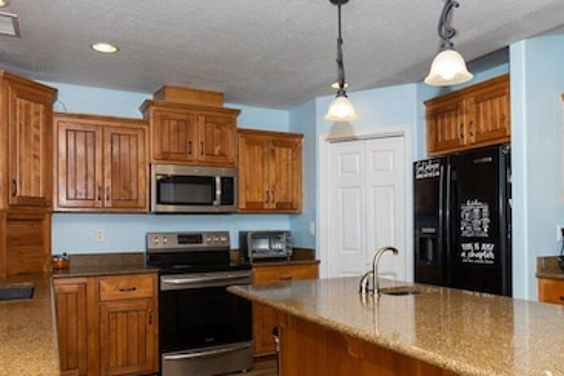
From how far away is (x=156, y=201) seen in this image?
4.25 meters

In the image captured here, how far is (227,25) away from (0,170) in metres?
1.80

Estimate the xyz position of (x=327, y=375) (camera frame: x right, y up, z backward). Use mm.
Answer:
(228, -927, -2335)

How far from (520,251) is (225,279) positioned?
7.53 ft

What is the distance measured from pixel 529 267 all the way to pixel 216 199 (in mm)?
2620

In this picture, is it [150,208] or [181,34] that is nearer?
[181,34]

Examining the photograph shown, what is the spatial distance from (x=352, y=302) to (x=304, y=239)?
2.80m

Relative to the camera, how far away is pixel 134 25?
10.1 ft

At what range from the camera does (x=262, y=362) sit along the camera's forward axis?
14.1ft

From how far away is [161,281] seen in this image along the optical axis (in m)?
3.92

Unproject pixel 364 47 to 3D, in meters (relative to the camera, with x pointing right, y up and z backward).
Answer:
(0.58, 0.96, -3.42)

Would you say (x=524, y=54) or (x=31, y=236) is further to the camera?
(x=31, y=236)

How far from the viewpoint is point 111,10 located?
9.45 feet

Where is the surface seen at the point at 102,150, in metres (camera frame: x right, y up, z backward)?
(-1.45, 0.29, -4.16)

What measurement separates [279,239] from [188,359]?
1443mm

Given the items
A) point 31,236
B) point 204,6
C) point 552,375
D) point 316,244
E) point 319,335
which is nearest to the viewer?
point 552,375

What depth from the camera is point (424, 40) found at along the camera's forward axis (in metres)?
3.30

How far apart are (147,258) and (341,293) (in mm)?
2543

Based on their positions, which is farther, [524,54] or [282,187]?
[282,187]

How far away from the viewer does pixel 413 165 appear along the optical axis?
4216mm

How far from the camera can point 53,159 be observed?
3.97 metres

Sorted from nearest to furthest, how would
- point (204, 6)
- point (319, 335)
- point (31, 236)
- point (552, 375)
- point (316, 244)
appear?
point (552, 375)
point (319, 335)
point (204, 6)
point (31, 236)
point (316, 244)

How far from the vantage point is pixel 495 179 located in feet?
11.1
